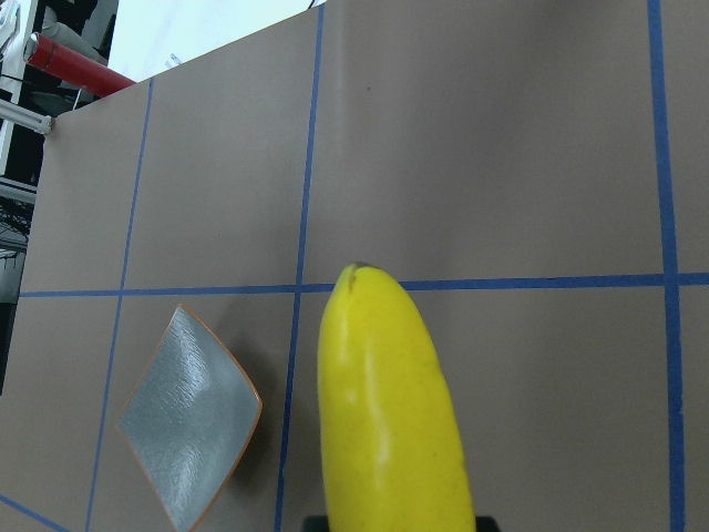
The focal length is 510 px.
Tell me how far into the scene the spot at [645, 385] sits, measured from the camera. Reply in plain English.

In this image, the depth of the spot at [645, 385] is roughly 41.2 cm.

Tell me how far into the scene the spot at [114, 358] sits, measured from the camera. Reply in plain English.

In this image, the depth of the spot at [114, 358] is roughly 85.8 cm.

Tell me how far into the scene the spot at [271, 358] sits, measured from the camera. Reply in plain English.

In this image, the depth of the spot at [271, 358] is roughly 65.3 cm.

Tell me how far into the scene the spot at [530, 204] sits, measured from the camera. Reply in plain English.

In this image, the depth of the spot at [530, 204] is roughly 49.3 cm.

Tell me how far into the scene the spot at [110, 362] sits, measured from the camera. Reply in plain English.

In this image, the depth of the spot at [110, 362] is roughly 86.2 cm.

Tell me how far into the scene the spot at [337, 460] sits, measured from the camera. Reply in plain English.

In this image, the depth of the spot at [337, 460] is roughly 13.8 cm.

